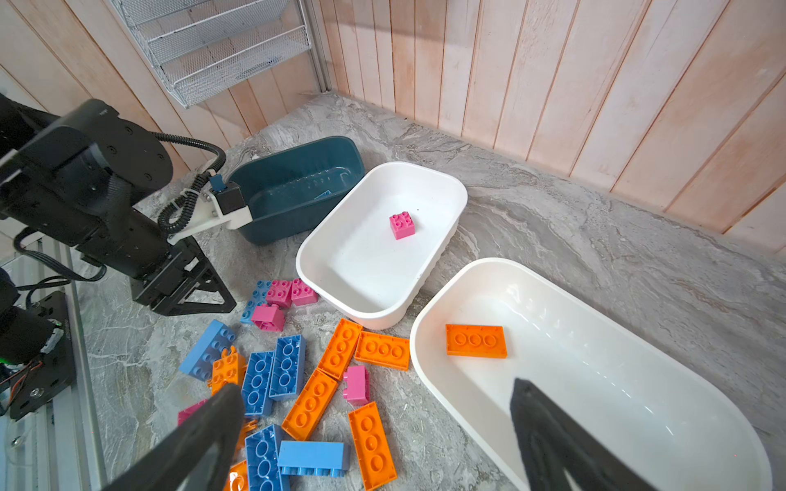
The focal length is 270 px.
Of the two objects the orange lego seen at (375, 459) and the white rounded plastic tub seen at (648, 408), the farther one from the fingertips is the white rounded plastic tub.
With the white rounded plastic tub seen at (648, 408) as the reference, the orange brick seen at (383, 350) lies to the left in the picture.
The answer for where the orange brick seen at (383, 350) is vertically in the image relative to the orange lego seen at (375, 459) is up.
